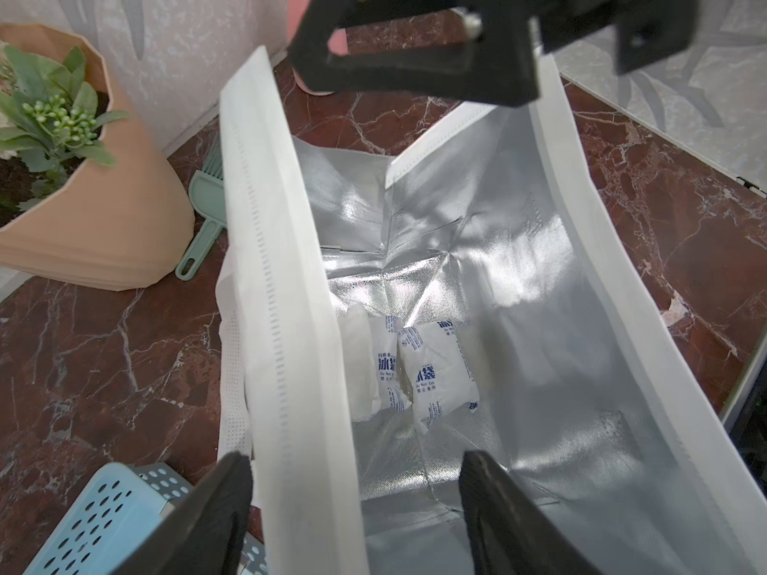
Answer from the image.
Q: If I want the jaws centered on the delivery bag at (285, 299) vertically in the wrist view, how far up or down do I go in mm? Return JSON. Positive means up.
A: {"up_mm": 32}
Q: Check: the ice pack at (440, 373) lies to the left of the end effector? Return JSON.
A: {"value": false}
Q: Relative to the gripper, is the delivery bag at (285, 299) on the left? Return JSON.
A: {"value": true}
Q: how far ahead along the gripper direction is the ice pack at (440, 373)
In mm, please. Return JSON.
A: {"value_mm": 197}
